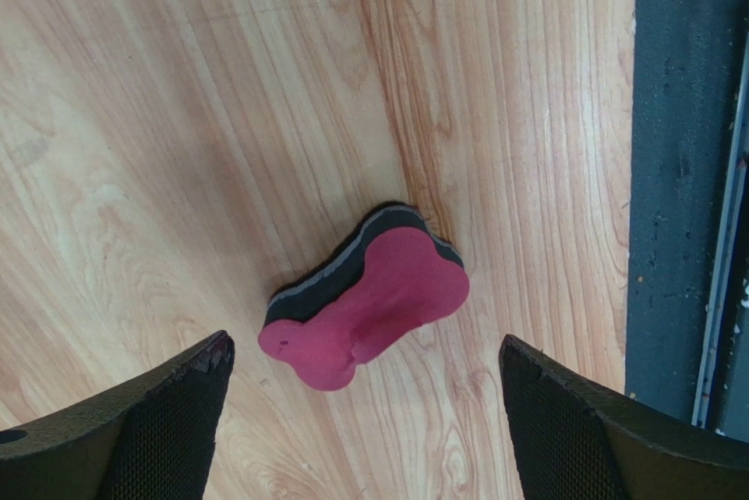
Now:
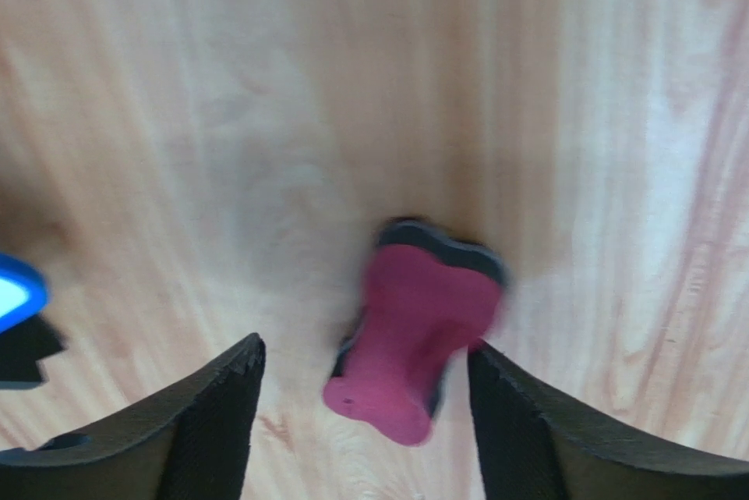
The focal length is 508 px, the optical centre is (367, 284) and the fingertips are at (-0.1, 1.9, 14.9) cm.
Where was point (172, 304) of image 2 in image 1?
[40, 329]
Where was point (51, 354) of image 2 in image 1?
out of view
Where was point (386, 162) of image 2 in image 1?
[165, 171]
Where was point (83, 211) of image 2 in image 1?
out of view
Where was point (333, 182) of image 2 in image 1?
[131, 195]
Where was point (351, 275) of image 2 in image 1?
[173, 271]
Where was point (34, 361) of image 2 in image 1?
out of view
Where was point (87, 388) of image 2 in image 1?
out of view
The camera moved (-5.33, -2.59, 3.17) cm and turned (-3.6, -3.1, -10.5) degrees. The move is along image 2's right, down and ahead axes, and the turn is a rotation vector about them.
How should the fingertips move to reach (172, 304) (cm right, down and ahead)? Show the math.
Same point in image 1: (40, 329)
Lens distortion: small
Corrected for the turn = (40, 329) rotated by (3.6, 3.1, 10.5) degrees = (78, 240)
Shift in x = 78 - 172 = -94 px
Pixels from centre = 78 - 367 = -289 px
Depth = (focal length × move right - pixels from centre × move ahead) / shift = (508 × (-5.33) - (-289) × 3.17) / (-94) = (-2707.64 - (-916.13)) / (-94) = -1791.51 / (-94) = 19.1 cm
Right of the camera = (x - centre x) × depth / focal length = (172 - 367) × 19.1 / 508 = -7.3 cm
Down from the camera = (y - centre y) × depth / focal length = (304 - 284) × 19.1 / 508 = 0.8 cm
Offset = (right, down, depth) - fingertips = (-7.3, 0.8, 19.1) - (-0.1, 1.9, 14.9) = (-7.2, -1.1, 4.2) cm
Between the fingers? no
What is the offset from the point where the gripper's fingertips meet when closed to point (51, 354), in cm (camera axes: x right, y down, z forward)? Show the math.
Same point in image 1: out of view, so can't triangulate
Estimated depth ≈ 19.8 cm
Right of the camera ≈ -12.5 cm
Down from the camera ≈ 2.8 cm
Offset = (right, down, depth) - fingertips = (-12.5, 2.8, 19.8) - (-0.1, 1.9, 14.9) = (-12.4, 0.9, 4.9) cm
Between the fingers? no
